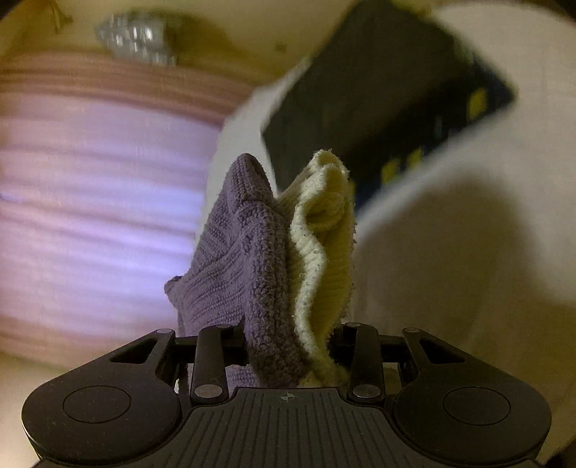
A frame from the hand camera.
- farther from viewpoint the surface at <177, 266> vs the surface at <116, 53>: the surface at <177, 266>
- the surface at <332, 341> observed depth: 0.09 m
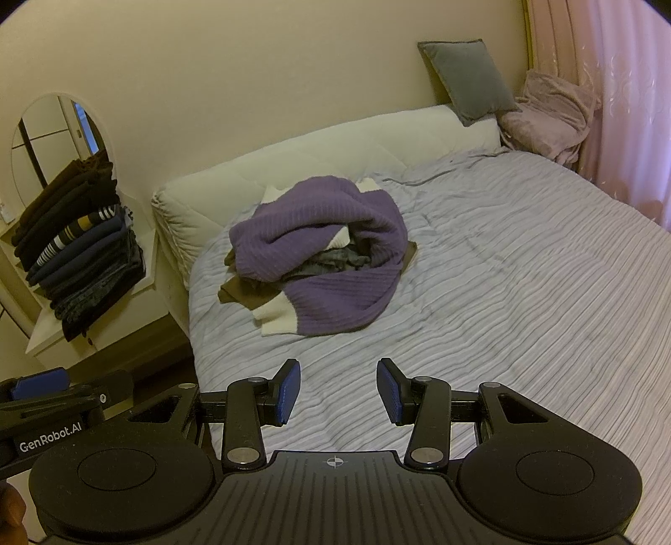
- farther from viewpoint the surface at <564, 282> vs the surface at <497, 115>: the surface at <497, 115>
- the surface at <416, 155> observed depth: 1.07 m
